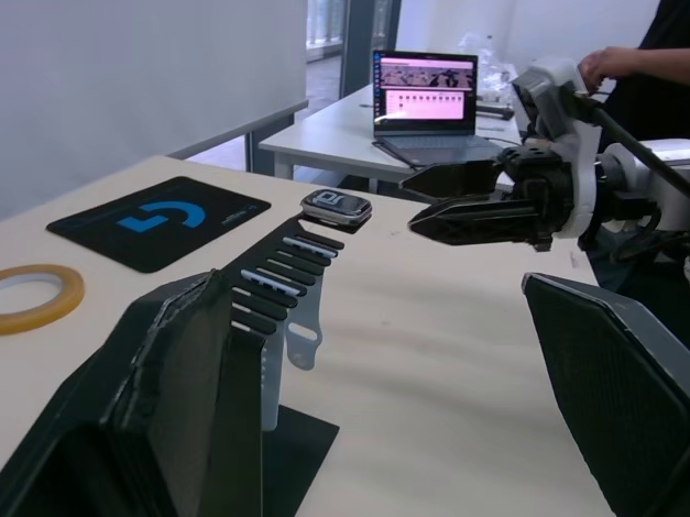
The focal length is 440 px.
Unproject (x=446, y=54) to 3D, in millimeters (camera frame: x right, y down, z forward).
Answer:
(281, -571, 1196)

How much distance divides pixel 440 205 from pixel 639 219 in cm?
13.7

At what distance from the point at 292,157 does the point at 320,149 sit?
0.07 m

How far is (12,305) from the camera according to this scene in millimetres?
427

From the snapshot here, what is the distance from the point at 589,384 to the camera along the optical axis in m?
0.08

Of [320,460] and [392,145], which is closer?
[320,460]

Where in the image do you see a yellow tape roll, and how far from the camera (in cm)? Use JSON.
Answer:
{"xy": [32, 297], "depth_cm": 44.0}

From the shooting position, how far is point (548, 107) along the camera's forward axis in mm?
269

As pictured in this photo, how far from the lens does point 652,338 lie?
67 mm

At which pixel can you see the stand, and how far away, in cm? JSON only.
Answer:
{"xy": [262, 325], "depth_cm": 17.3}

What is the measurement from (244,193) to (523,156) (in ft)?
1.77

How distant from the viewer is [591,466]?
7.8cm

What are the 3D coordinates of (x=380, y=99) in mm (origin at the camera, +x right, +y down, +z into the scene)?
(93, -433, 1167)

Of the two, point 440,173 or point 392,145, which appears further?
point 392,145

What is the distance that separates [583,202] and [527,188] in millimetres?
35

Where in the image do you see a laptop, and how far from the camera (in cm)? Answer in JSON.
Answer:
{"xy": [424, 95], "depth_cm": 120.3}

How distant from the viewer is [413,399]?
1.190ft

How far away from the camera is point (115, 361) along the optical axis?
0.06m

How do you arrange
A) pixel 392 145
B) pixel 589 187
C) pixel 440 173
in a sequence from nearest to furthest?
pixel 589 187, pixel 440 173, pixel 392 145

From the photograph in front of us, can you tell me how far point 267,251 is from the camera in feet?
0.71
